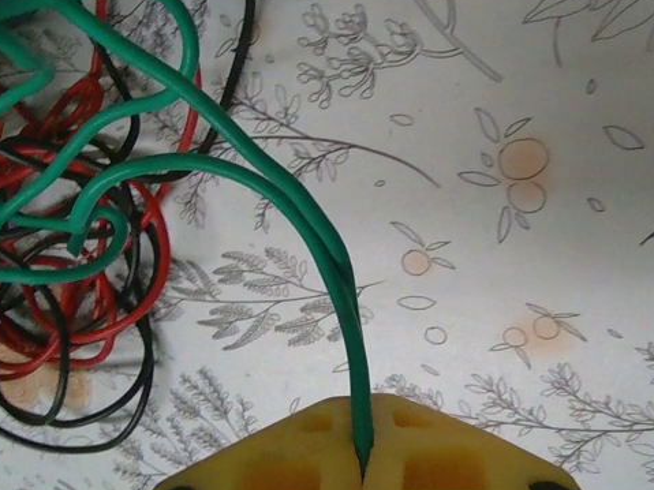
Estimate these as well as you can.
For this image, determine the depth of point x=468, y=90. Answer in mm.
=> Somewhere near 140 mm.
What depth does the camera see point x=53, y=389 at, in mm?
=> It's roughly 248 mm from the lens.
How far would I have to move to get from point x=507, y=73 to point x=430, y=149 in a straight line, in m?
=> It's about 0.029 m.
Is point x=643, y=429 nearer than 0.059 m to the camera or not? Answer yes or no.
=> No.
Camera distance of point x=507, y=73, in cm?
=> Depth: 13.4 cm.
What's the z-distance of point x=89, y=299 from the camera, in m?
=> 0.222 m.
